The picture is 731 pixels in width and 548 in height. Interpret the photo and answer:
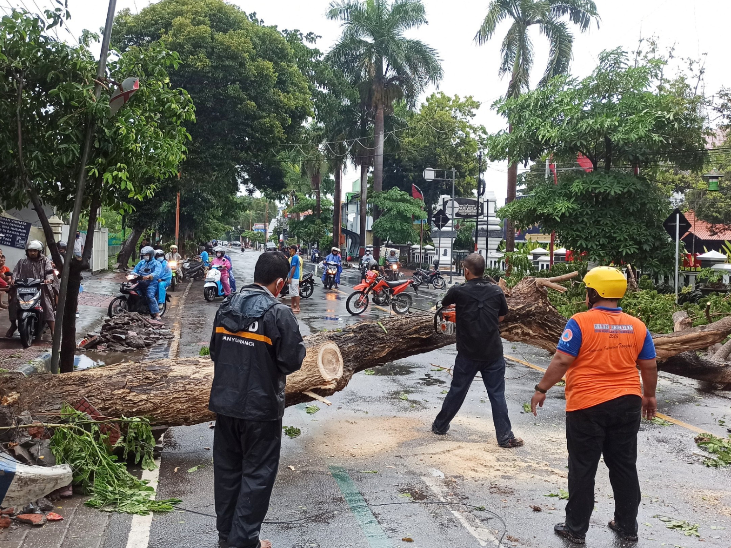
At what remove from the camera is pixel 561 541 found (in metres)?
4.04

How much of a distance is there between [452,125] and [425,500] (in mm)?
46410

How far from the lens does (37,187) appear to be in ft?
23.3

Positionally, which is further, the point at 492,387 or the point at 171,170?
the point at 171,170

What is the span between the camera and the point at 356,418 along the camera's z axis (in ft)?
22.3

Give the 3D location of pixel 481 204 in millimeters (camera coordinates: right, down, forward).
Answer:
(6230, -3764, 37289)

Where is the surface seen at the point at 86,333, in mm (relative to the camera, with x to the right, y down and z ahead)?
(-5099, 1085, 12397)

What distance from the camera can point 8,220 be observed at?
14958mm

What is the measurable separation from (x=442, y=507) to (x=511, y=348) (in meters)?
8.26

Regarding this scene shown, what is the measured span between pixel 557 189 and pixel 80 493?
56.4 ft

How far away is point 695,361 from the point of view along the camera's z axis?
8.53 metres

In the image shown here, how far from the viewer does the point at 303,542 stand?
390 cm

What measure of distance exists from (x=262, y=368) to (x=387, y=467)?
207cm

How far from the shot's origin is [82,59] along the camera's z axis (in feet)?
21.8

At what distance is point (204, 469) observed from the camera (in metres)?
5.13

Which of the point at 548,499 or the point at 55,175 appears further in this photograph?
the point at 55,175

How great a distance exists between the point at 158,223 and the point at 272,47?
10.5 m

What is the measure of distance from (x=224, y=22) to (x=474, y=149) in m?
25.7

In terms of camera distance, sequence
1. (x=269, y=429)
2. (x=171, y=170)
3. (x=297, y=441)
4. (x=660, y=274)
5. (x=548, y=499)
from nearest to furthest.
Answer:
(x=269, y=429) → (x=548, y=499) → (x=297, y=441) → (x=171, y=170) → (x=660, y=274)

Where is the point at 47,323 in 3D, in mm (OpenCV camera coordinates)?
(-4901, 759, 10441)

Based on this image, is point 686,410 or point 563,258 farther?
point 563,258

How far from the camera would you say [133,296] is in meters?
13.5

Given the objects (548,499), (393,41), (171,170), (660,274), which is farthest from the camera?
(393,41)
